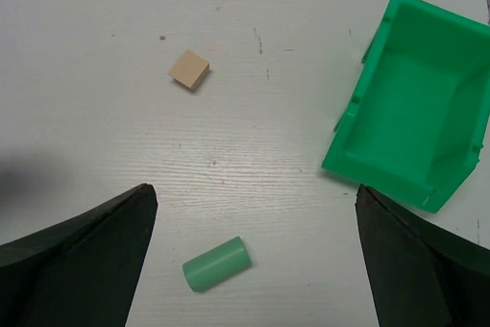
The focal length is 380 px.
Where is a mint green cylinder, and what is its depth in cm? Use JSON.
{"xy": [216, 264], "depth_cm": 34.8}
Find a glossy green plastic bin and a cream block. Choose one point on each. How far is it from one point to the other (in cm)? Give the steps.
Glossy green plastic bin: pixel (415, 98), depth ≈ 41.9 cm
Cream block: pixel (188, 69), depth ≈ 40.0 cm
Difference across the image ≈ 25.0 cm
Depth difference = 41.9 - 40.0 = 1.9 cm
Total distance = √(difference across the image² + depth difference²) = √(25.0² + 1.9²) = 25.1 cm
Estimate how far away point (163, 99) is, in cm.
41.0
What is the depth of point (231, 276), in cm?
37.0
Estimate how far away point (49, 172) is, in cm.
38.8
